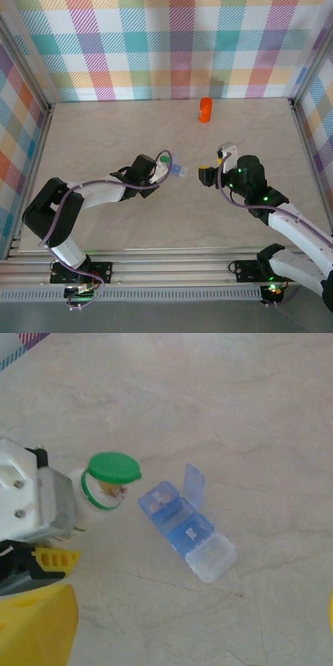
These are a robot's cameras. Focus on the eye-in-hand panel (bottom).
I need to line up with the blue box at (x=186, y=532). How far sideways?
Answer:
10 mm to the left
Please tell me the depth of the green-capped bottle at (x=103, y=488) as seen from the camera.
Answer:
245 mm
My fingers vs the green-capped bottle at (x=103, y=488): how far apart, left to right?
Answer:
71 mm to the left
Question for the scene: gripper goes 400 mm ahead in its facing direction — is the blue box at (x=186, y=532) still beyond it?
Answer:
No
